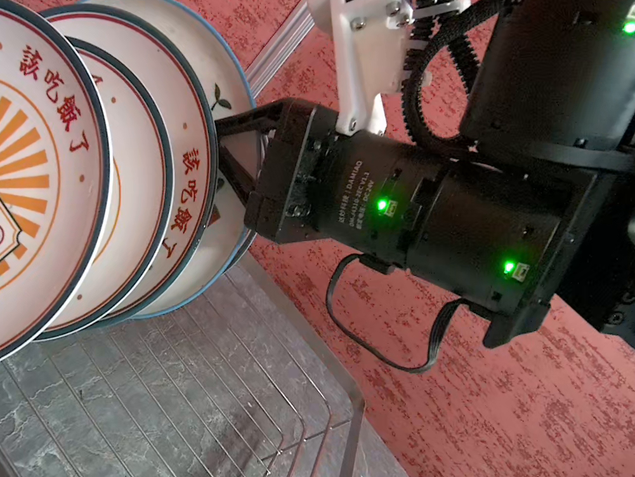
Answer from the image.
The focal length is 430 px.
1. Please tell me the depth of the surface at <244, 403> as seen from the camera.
Somewhere near 44.1 centimeters.
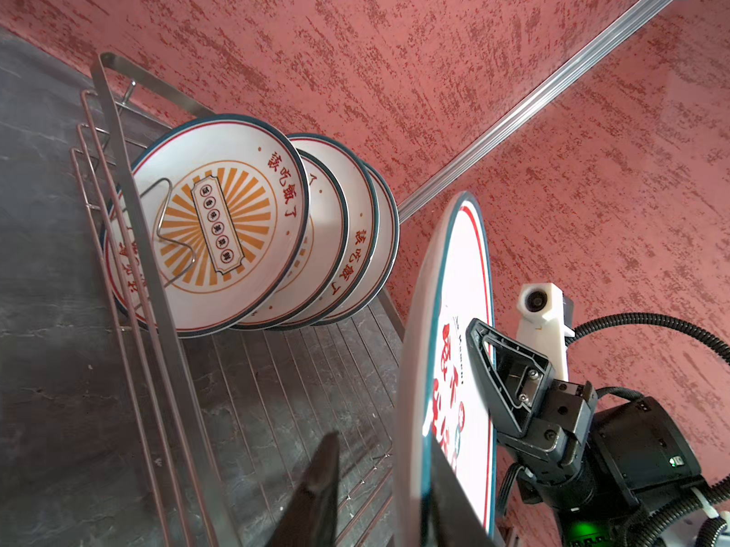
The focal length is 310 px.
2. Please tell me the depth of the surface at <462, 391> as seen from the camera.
Somewhere near 19.4 centimeters.
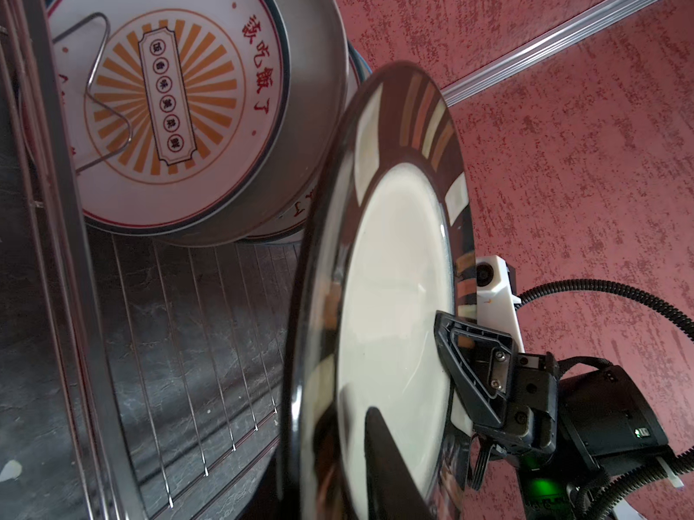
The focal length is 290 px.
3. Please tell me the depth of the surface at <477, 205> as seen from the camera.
Somewhere near 70.1 centimeters.
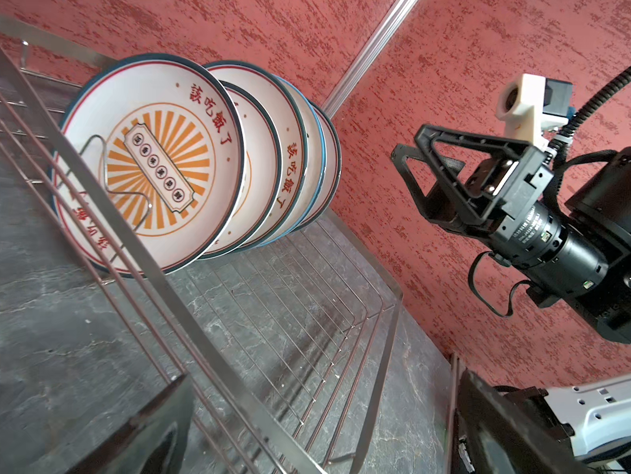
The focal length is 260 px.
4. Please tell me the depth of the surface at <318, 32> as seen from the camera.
Somewhere near 61.8 centimeters.
